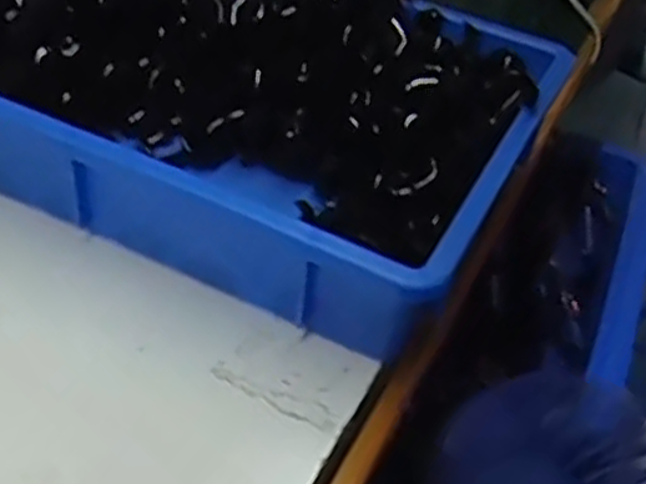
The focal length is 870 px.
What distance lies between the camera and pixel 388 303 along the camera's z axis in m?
0.441

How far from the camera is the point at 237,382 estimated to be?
18.20 inches

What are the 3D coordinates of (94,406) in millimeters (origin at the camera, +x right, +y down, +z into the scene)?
(-118, 84, 447)

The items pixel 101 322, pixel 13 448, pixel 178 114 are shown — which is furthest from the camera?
pixel 178 114

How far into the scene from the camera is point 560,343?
82.3 centimetres

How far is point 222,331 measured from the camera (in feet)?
1.616

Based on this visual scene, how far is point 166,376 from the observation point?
0.467 metres

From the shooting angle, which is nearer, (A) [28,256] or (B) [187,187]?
(B) [187,187]

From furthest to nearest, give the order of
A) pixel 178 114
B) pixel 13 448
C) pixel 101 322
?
pixel 178 114 → pixel 101 322 → pixel 13 448

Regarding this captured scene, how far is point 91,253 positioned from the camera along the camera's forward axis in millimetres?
527

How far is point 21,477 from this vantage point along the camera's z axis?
40.8 cm

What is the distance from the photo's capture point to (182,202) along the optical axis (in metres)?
0.468

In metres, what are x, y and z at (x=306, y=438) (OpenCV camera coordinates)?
(-0.009, 0.099, 0.438)

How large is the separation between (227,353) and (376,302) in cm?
9.1

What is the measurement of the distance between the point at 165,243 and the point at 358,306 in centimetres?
12.7

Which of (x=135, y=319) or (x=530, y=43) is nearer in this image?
(x=135, y=319)

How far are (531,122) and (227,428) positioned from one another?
27.0 cm

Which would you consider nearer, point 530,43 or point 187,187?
point 187,187

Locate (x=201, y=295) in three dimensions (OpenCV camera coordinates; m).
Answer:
(-0.072, 0.032, 0.516)

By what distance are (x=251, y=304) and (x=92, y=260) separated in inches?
4.00

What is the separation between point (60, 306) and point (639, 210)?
80.0cm

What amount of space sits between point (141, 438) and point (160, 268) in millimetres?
123

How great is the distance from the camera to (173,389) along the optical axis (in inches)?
18.07
